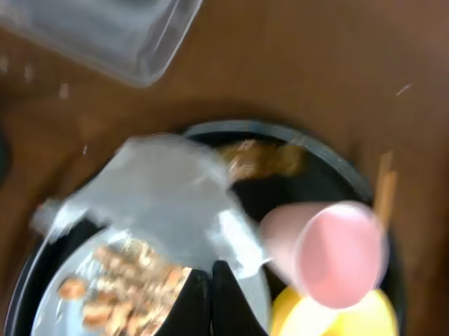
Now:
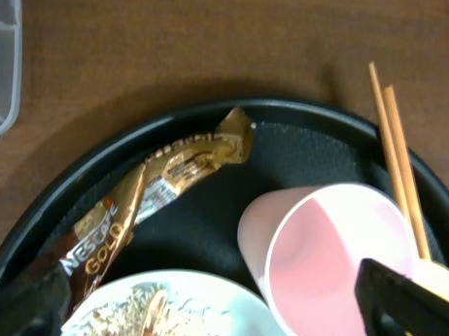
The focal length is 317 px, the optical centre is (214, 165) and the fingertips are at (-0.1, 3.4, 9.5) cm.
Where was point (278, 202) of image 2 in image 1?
[298, 212]
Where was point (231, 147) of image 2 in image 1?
[288, 163]
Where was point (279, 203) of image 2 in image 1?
[299, 213]
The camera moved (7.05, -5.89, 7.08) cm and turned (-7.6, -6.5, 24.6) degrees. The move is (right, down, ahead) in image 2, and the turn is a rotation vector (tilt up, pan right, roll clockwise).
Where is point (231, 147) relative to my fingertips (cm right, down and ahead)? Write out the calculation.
Same point in image 1: (288, 163)
Lens distortion: small
Without the rotation = (288, 163) rotated by (7.6, 6.5, -24.6) degrees = (310, 81)
Parallax in x = 310 - 231 = 79 px
Pixels from centre = 310 - 214 = 96 px
Depth = (focal length * move right - pixels from centre * move ahead) / parallax = (317 * 7.05 - 96 * 7.08) / 79 = (2234.85 - 679.68) / 79 = 1555.17 / 79 = 19.7 cm
Right of the camera = (x - centre x) * depth / focal length = (231 - 214) * 19.7 / 317 = 1.1 cm
Down from the camera = (y - centre y) * depth / focal length = (147 - 165) * 19.7 / 317 = -1.1 cm
From the fingertips = (right, down, depth) - fingertips = (1.1, -1.1, 19.7) - (-0.1, 3.4, 9.5) = (1.2, -4.5, 10.2) cm
Is that point where the fingertips would close? no
